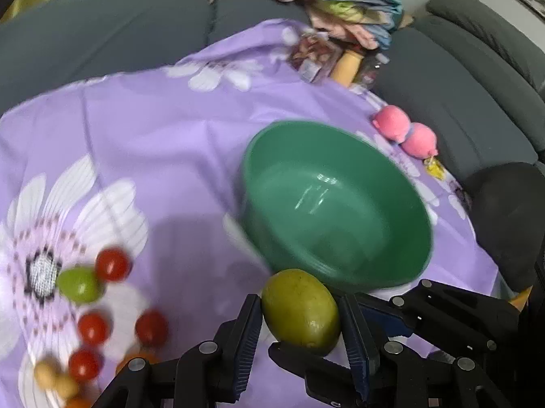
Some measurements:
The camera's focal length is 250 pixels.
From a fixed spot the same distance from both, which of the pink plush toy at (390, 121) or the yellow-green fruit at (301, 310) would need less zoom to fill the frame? the pink plush toy
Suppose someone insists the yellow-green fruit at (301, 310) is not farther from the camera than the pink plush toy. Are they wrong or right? right
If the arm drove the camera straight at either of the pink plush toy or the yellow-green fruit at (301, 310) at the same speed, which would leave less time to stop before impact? the yellow-green fruit
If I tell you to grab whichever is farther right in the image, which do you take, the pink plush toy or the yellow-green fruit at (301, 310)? the pink plush toy
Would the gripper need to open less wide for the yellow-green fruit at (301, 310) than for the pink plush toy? yes
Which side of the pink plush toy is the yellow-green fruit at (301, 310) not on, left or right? right
